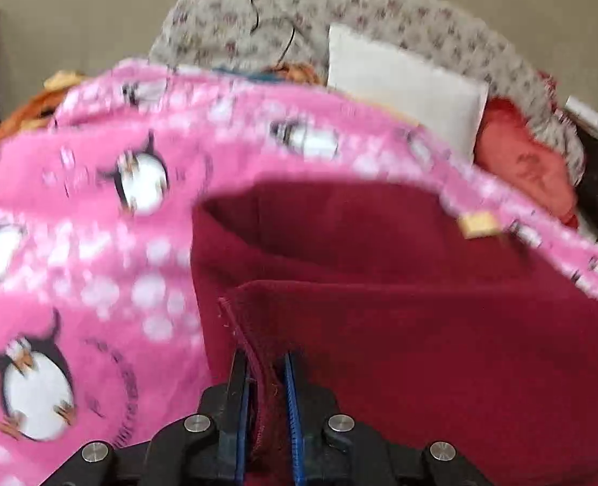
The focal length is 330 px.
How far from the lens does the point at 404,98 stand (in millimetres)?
642

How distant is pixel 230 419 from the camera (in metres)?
0.07

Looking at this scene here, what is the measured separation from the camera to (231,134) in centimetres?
20.3

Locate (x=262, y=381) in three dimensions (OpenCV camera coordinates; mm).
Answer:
(-11, 42, 96)

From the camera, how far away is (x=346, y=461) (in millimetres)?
64

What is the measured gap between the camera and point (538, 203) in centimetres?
67.3

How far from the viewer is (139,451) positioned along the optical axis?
6.2 centimetres

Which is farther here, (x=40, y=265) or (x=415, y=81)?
(x=415, y=81)

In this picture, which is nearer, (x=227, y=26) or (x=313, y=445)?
(x=313, y=445)

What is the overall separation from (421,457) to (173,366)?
0.336ft

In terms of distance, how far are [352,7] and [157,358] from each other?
0.84 meters

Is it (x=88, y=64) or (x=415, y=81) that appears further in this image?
(x=88, y=64)

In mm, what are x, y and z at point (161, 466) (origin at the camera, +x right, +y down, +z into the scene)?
(-28, 46, 53)

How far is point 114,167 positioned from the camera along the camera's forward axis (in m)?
0.18

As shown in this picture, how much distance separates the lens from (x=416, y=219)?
173 mm

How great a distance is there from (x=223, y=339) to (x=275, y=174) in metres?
0.10

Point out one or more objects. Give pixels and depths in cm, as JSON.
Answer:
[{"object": "floral bedhead", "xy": [324, 6], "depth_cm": 65.1}, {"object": "pink penguin blanket", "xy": [65, 275], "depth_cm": 13.8}, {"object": "white pillow", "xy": [404, 87], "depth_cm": 64.6}, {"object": "dark red garment", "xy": [431, 340], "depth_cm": 13.2}]

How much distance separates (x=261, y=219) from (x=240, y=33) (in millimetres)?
707
